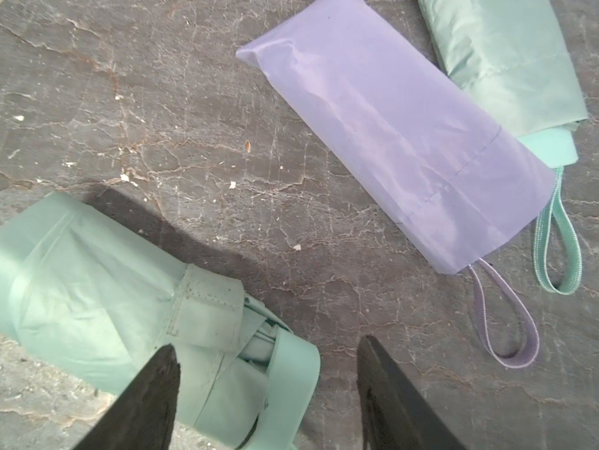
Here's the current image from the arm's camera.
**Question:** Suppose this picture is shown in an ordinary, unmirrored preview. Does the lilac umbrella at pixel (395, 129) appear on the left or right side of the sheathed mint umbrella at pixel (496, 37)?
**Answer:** left

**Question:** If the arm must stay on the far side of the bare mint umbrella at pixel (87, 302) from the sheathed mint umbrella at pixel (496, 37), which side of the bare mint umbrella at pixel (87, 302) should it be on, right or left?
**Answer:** left

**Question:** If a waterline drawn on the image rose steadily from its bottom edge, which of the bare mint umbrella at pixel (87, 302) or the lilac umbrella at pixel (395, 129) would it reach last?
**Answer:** the lilac umbrella

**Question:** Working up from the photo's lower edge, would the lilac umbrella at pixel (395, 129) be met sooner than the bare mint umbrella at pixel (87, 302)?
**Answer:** no

